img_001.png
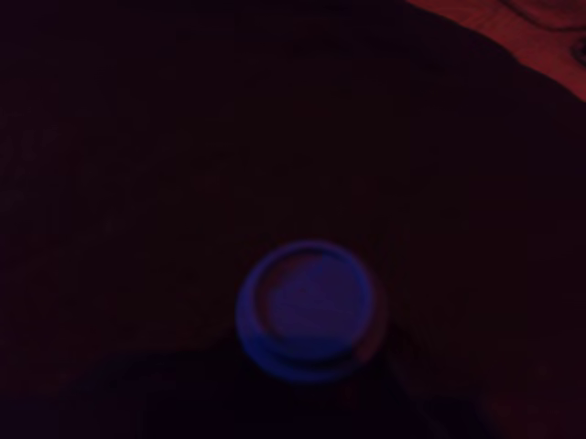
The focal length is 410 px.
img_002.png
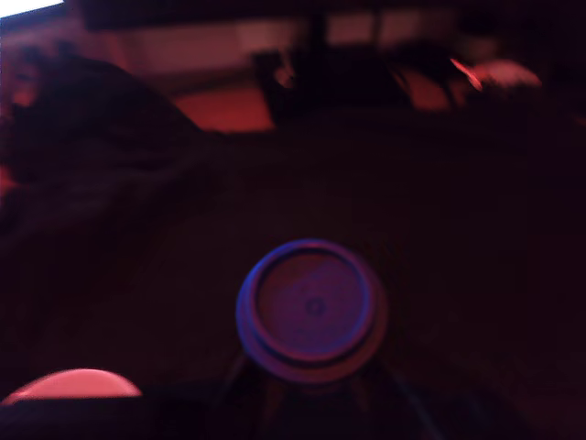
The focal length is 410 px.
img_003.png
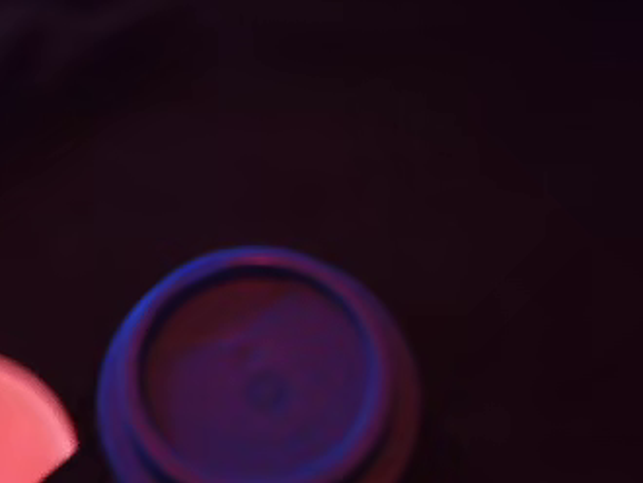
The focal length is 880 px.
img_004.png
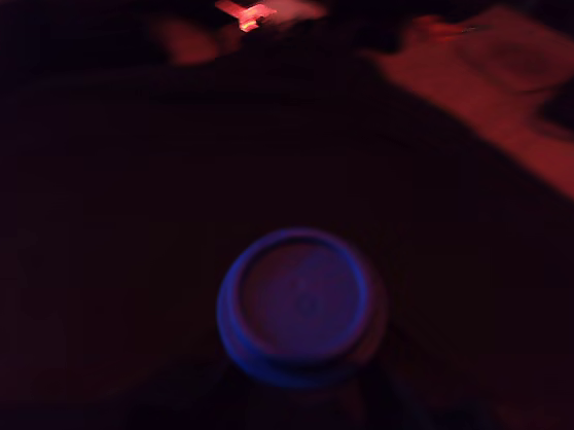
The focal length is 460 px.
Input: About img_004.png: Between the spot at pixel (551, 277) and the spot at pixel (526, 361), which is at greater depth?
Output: The spot at pixel (551, 277).
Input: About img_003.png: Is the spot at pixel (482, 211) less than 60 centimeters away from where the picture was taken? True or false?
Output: True.
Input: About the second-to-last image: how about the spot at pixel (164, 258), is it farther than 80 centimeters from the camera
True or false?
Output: False.
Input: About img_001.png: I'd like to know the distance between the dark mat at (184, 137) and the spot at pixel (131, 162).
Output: 2.6 centimeters.
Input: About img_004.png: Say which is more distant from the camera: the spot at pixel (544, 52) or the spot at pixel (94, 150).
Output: The spot at pixel (544, 52).
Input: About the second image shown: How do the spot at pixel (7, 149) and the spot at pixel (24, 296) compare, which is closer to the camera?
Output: The spot at pixel (24, 296).
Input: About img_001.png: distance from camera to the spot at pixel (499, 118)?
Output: 22.7 centimeters.
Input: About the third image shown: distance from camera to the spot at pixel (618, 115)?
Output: 42.9 centimeters.
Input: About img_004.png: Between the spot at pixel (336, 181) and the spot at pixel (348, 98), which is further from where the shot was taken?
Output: The spot at pixel (348, 98).
